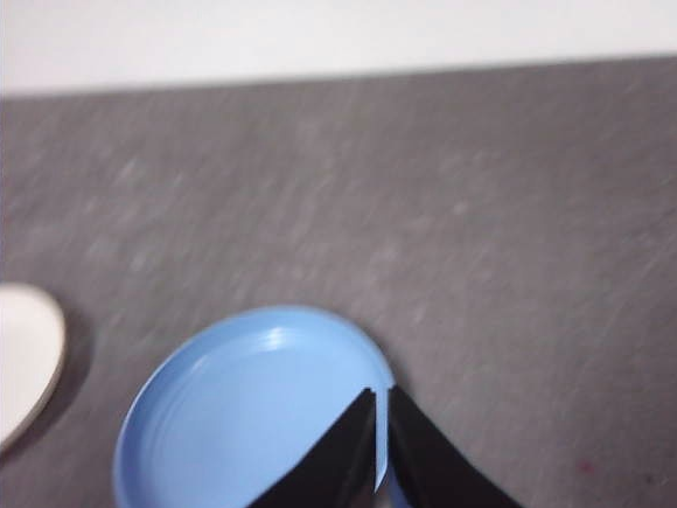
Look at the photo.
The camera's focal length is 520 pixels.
depth at the blue plate @ (x=248, y=420) ... 39.0cm
wrist frame vert delta from the tool axis to the blue plate @ (x=248, y=420) ... down 16.8cm
gripper approach distance the white plate @ (x=22, y=360) ... 29.2cm
